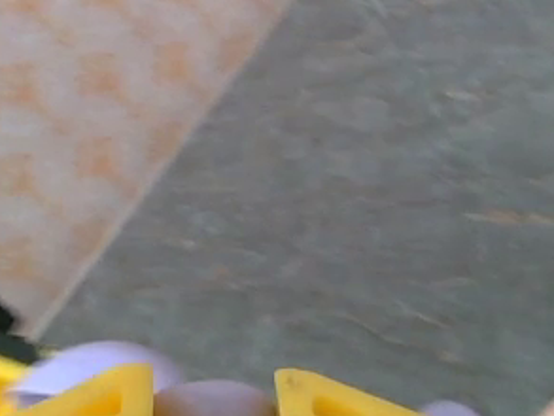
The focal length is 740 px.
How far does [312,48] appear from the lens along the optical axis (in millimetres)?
756

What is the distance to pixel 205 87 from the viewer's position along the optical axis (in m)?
0.889

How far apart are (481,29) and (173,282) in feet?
1.129

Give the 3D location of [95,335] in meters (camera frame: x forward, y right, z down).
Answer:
(0.680, -0.167, 0.116)

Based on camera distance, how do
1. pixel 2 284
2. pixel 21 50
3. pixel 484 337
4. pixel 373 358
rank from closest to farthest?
pixel 484 337 < pixel 373 358 < pixel 21 50 < pixel 2 284

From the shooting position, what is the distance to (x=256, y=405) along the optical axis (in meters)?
0.091

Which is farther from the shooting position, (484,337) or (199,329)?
(199,329)

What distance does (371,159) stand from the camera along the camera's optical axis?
2.001 ft

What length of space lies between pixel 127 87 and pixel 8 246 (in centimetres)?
21.8

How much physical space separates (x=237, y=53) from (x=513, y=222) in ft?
1.634

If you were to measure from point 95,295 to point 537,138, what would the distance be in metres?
0.428

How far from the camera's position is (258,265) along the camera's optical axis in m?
0.612

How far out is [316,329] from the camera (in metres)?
0.540

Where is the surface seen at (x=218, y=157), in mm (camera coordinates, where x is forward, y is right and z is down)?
(736, -59, -51)

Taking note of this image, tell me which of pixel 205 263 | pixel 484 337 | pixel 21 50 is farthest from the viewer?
pixel 21 50

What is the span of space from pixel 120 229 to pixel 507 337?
0.429 metres

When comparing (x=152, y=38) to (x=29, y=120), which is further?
(x=152, y=38)

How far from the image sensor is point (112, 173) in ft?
2.747

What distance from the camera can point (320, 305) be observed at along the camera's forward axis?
551 mm

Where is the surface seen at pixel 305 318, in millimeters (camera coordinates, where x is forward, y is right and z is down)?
(551, 19, 79)

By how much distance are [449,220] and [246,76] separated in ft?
1.125

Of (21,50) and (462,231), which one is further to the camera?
(21,50)

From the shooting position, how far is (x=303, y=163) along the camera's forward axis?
2.151 feet
